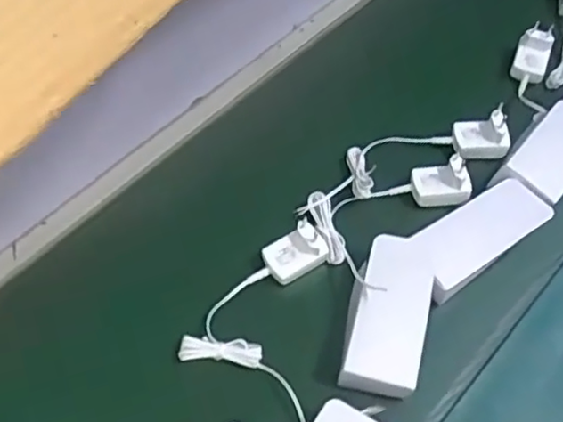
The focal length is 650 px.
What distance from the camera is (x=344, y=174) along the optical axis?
713 millimetres

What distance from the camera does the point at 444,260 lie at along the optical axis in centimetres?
61.9

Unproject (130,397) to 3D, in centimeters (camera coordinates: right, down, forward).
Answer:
(-13.4, 16.5, 58.0)

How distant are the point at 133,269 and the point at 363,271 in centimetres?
21.9

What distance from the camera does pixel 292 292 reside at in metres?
0.646

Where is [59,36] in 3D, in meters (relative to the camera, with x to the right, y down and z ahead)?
(-0.069, -0.054, 0.204)

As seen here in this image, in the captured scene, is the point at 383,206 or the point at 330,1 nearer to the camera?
the point at 383,206

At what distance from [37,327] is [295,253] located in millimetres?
244

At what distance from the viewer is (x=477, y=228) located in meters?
0.638

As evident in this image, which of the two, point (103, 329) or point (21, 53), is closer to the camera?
point (21, 53)

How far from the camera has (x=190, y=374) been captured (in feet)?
1.954

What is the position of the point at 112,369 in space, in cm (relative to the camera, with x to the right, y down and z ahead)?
(-15.0, 14.2, 58.5)

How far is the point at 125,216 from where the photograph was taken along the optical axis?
0.628m

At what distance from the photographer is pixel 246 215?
649 millimetres

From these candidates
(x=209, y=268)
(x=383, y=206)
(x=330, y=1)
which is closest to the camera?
(x=209, y=268)

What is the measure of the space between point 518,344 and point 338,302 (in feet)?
0.586

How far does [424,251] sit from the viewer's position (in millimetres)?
622

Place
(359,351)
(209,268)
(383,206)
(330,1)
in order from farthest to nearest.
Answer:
(330,1), (383,206), (209,268), (359,351)

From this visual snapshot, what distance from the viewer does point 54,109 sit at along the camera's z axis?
0.193m

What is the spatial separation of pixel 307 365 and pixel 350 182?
0.205 meters

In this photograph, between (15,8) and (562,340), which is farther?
(562,340)

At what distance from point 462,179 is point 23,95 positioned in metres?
0.555

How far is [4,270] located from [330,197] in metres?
0.339
